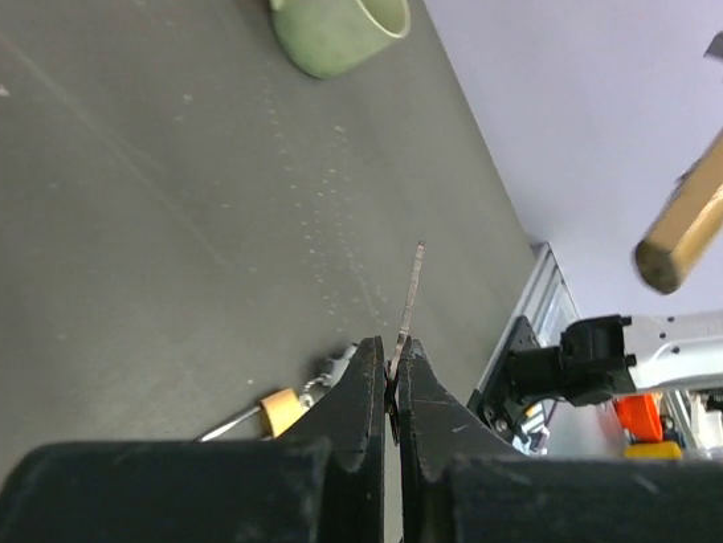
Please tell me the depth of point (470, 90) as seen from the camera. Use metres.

Close to 0.787 m.

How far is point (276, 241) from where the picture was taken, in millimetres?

It's roughly 397 mm from the lens.

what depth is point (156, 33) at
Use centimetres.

Around 36.0 cm.

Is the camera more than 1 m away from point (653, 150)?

no

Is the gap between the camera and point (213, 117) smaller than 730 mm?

yes

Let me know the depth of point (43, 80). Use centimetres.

Looks like 29.5 cm.

